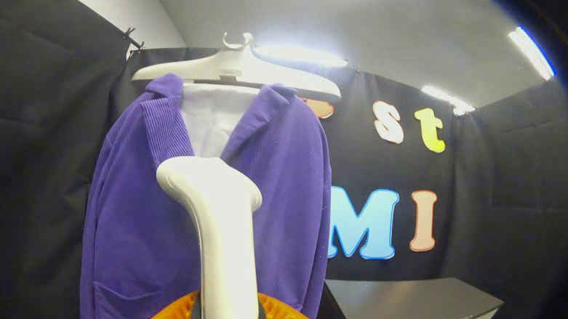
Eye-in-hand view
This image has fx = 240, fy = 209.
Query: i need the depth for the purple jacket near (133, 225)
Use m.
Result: About 0.271 metres.
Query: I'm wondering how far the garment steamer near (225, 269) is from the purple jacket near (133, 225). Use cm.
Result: Just about 24.7 centimetres.
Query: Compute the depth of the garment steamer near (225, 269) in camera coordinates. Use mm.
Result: About 106 millimetres.
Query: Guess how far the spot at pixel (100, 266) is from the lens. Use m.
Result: Estimated at 0.240 metres.
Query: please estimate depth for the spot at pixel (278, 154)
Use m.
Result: Approximately 0.325 metres.
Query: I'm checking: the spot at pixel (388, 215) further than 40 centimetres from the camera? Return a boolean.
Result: True
